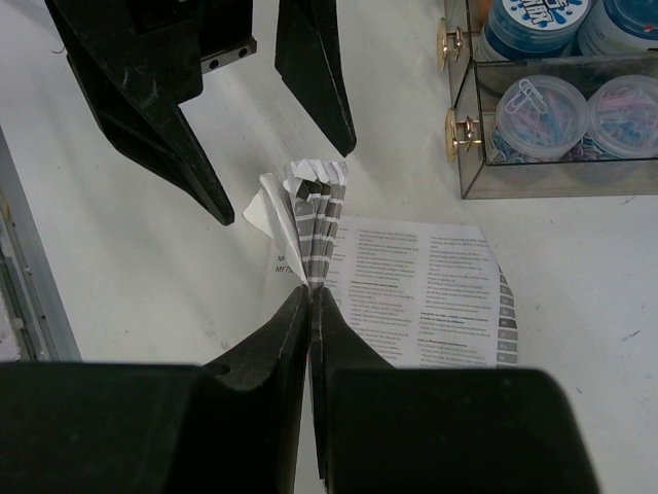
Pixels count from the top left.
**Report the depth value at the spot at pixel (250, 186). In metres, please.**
Approximately 0.341 metres.

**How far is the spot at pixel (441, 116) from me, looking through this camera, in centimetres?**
Its depth is about 34.2 centimetres.

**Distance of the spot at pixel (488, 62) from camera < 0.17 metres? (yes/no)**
No.

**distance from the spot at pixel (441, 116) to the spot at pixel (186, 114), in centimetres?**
I'd say 22.7 centimetres.

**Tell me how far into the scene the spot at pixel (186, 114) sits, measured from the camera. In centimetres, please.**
It's roughly 36.6 centimetres from the lens.

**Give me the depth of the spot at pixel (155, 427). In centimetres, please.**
About 3.1 centimetres.

